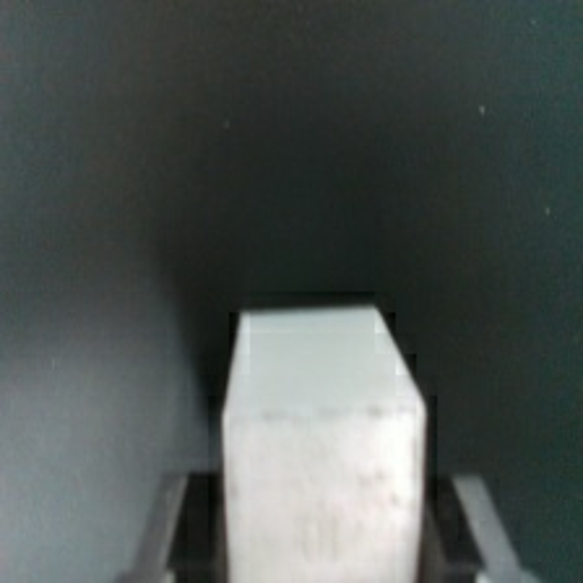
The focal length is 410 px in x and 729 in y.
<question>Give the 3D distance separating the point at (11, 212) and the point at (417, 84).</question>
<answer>0.083 metres</answer>
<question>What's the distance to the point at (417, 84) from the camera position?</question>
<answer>0.090 metres</answer>
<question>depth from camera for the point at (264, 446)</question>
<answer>0.061 metres</answer>
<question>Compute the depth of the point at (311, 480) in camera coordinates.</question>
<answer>0.063 metres</answer>
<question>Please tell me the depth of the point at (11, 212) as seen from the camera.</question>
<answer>0.078 metres</answer>
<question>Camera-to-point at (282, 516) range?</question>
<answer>0.063 metres</answer>
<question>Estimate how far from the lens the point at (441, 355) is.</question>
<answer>0.107 metres</answer>
